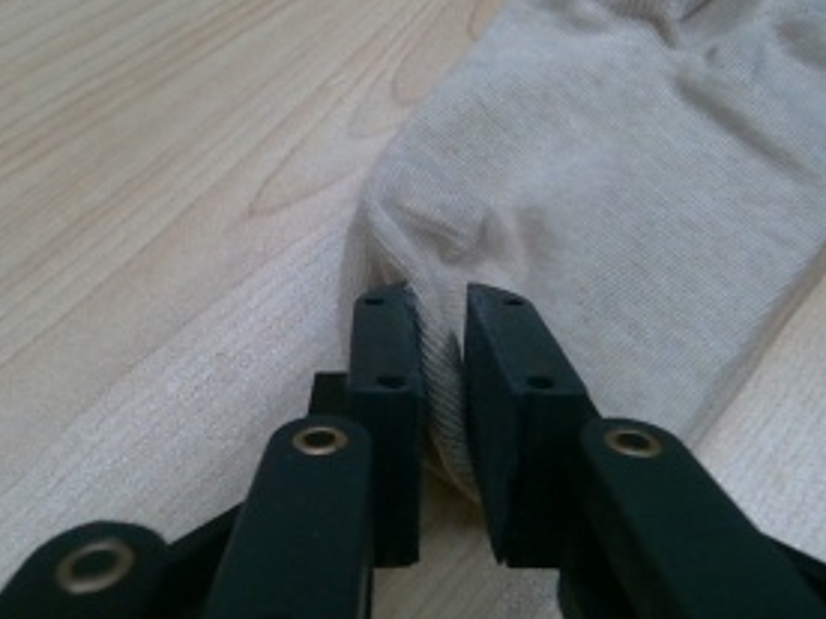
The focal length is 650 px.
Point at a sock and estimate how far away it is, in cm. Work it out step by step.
Location: (623, 174)
Opposite edges: (450, 72), (790, 295)
Span in pixels = √((790 − 450)² + (295 − 72)²) = 407 px
Actual span ≈ 8.5 cm
Distance = focal length × actual span ÷ span in pixels = 650 × 8.5 ÷ 407 = 13.6 cm
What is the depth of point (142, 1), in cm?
17.5
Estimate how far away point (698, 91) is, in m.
0.153
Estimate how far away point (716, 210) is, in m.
0.132
